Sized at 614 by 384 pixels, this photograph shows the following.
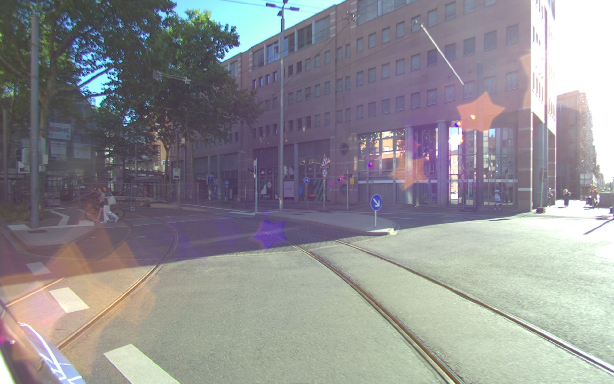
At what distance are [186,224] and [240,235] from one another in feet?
14.4

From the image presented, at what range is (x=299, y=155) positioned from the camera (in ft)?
121

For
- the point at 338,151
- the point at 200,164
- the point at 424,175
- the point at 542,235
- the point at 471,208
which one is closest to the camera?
the point at 542,235

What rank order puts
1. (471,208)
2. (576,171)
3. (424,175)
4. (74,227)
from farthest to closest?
(576,171) → (424,175) → (471,208) → (74,227)

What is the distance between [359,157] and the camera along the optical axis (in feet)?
103

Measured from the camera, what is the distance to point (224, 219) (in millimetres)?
14993

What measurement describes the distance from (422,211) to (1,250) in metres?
20.6

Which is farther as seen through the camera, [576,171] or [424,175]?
[576,171]

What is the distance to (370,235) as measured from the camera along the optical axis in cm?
994

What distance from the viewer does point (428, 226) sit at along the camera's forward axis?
12.0m

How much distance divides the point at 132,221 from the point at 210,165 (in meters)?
37.2

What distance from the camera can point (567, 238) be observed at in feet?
29.0

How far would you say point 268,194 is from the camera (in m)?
41.4

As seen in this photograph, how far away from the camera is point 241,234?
10184 mm

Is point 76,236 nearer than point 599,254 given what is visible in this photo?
No

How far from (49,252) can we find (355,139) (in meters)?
26.9

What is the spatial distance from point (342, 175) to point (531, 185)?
15764 mm

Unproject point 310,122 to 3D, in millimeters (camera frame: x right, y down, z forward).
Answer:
(889, -7279, 35119)

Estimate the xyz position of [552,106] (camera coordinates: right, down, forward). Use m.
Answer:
(23.00, -7.55, 29.37)

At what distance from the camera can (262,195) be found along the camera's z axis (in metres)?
41.6

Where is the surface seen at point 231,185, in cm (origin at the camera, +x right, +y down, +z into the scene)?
(-1113, -90, 4986)

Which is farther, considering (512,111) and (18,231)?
(512,111)

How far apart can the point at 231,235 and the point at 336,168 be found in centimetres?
2397
